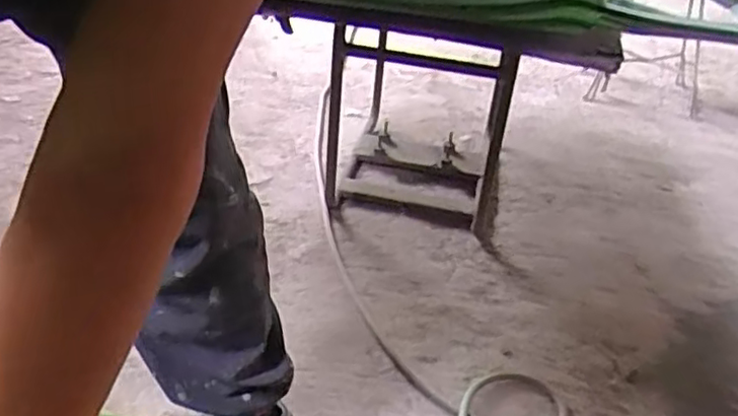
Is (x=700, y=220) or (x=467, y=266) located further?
(x=700, y=220)

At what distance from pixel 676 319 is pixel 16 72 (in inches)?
70.50

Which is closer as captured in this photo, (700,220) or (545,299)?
(545,299)

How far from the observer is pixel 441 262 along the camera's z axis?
4.287 feet

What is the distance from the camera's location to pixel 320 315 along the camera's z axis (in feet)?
3.737

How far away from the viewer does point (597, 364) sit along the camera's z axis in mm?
1110

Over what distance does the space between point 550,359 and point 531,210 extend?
496 mm

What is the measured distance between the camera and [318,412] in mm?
974

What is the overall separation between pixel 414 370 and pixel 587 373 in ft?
0.901

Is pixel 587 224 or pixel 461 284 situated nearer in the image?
pixel 461 284

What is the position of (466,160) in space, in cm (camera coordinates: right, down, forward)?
(23.0, -11.1, 159.9)

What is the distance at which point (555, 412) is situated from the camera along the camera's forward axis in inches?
39.43

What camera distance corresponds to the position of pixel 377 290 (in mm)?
1214

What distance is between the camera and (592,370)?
1099 millimetres

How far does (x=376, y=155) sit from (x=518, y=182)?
1.106 feet

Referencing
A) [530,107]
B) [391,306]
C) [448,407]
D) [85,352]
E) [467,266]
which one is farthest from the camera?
[530,107]

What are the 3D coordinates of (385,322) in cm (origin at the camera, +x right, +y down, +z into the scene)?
(2.8, 19.1, 113.7)

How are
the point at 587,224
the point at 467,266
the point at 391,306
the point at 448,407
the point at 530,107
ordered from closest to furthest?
the point at 448,407, the point at 391,306, the point at 467,266, the point at 587,224, the point at 530,107

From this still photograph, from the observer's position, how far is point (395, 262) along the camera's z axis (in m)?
1.302

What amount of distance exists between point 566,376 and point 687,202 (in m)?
0.773

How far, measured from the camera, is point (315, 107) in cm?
172.4

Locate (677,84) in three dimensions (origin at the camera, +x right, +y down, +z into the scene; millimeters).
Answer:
(973, -388, 2144)

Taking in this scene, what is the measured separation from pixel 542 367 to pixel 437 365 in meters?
0.167
